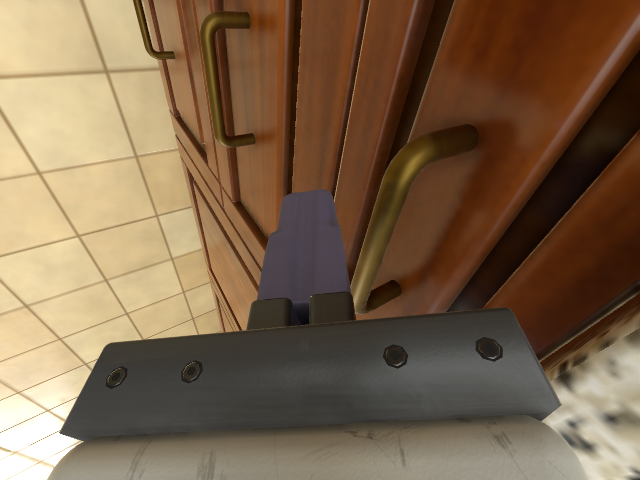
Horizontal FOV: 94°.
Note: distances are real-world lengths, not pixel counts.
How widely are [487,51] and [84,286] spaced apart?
1.170m

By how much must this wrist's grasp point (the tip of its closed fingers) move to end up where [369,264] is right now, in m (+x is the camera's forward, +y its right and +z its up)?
(0.007, 0.025, -0.018)

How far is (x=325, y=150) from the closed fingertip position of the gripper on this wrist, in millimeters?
90

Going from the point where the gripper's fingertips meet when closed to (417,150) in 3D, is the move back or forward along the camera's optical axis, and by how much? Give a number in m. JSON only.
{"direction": "back", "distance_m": 0.028}

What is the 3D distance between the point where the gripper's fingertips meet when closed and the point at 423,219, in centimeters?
5.9

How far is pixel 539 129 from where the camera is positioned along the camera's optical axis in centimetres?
9.9

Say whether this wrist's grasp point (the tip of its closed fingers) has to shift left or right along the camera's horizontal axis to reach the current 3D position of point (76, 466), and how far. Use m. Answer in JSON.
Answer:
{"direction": "left", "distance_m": 0.042}

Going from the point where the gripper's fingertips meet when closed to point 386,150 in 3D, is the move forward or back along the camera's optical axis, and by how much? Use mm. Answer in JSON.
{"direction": "forward", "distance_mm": 36}

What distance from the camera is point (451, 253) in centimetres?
14.4

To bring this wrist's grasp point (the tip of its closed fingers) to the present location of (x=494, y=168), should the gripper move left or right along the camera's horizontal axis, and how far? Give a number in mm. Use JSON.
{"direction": "right", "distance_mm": 69}

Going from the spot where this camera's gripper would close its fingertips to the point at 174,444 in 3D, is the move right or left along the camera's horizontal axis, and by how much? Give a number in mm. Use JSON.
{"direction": "left", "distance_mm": 25}

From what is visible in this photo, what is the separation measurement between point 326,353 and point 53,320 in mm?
1252

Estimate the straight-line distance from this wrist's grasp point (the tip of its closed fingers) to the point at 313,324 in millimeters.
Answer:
68

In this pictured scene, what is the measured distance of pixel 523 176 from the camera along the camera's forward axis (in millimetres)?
108

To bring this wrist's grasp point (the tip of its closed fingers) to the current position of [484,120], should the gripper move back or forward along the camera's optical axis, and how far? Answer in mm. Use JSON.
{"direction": "back", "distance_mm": 19}

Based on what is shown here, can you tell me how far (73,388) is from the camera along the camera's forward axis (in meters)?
1.200

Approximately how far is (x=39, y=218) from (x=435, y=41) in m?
0.973

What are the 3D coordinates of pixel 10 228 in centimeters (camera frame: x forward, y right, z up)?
(72.8, -75.1, 2.8)

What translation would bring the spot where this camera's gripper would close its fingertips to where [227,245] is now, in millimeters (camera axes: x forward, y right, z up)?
(476, -185, -17)

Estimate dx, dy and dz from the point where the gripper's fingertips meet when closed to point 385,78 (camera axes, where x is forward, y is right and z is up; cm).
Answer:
(1.1, 3.3, 7.0)
